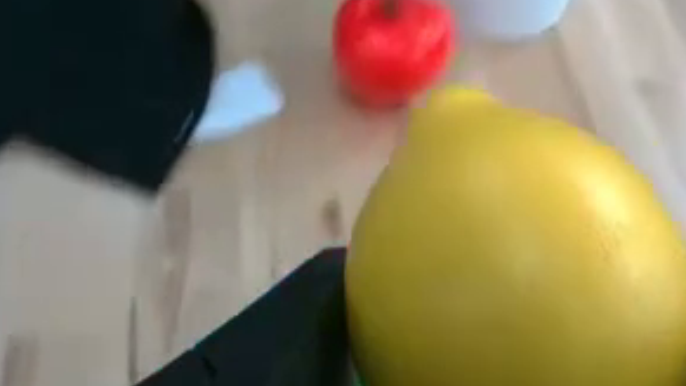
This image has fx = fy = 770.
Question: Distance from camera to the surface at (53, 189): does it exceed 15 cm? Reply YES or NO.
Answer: YES

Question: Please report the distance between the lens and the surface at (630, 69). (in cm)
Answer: 42.1 cm

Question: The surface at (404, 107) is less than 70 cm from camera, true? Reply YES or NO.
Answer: YES

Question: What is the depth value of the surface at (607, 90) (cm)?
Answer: 41.0 cm

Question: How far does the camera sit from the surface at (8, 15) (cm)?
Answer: 36.7 cm

